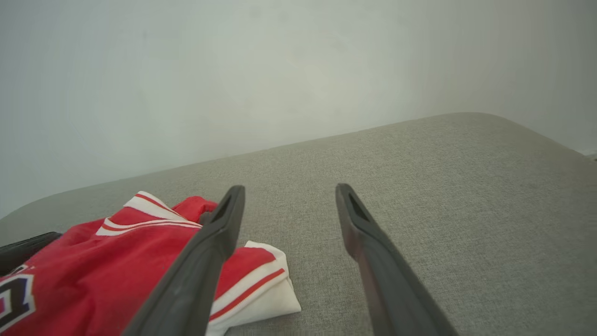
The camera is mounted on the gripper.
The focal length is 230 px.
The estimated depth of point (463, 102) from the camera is 499 mm.
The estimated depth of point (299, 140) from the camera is 545 mm.
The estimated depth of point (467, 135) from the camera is 316 mm.
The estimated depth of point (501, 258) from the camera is 162 mm.
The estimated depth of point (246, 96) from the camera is 496 mm.
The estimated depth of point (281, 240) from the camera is 213 mm.
